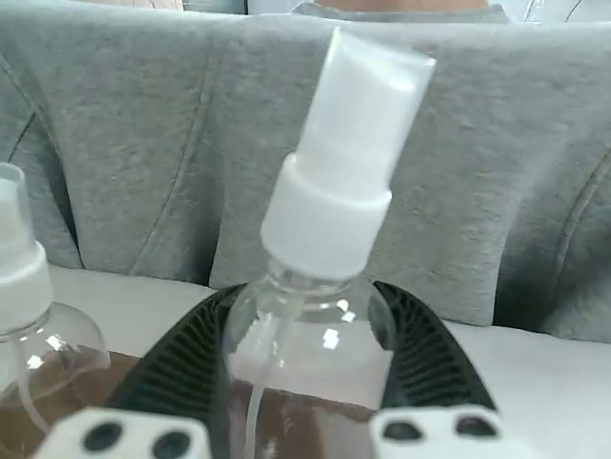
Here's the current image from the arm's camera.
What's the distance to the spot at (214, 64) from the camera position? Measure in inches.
~8.8 inches
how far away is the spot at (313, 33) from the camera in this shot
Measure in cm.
~21.3 centimetres
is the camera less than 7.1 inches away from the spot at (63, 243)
no
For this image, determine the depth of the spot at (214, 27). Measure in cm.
~22.3 centimetres
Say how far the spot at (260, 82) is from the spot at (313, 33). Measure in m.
~0.035 metres
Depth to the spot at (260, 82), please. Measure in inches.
~8.6 inches
